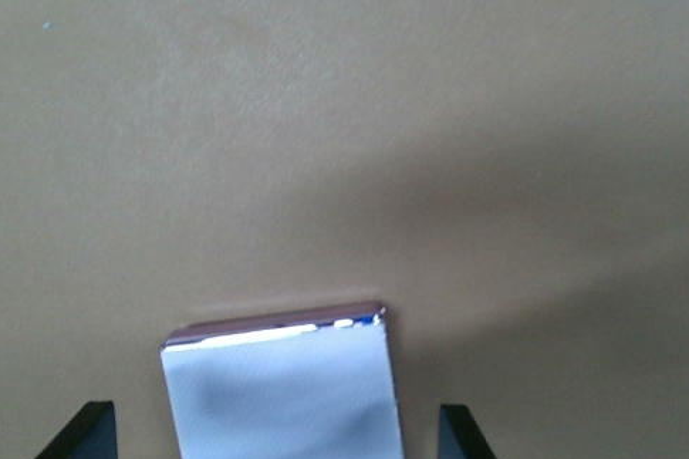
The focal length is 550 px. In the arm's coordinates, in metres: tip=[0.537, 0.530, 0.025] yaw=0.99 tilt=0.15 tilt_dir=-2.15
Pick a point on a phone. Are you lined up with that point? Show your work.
Phone: at (284, 404)
Where the gripper would land: (292, 396)
Offset right in the picture ~ -0.002 m
Offset up in the picture ~ -0.002 m
Picture right, in the arm's axes = (cos(yaw), sin(yaw)) = (cos(0.99), sin(0.99)) = (0.549, 0.836)
Picture up, in the arm's axes = (-sin(yaw), cos(yaw)) = (-0.836, 0.549)
Move = offset right * picture right + offset up * picture up = -0.002 * (0.549, 0.836) + (-0.002) * (-0.836, 0.549) = (0.001, -0.003) m
Goal = tip + move = (0.537, 0.530) + (0.001, -0.003) = (0.538, 0.527) m
Length of the move = sqrt(0.001**2 + (-0.003)**2) = 0.003 m
Lined up (within 0.02 m)? 0.003 < 0.02, so yes
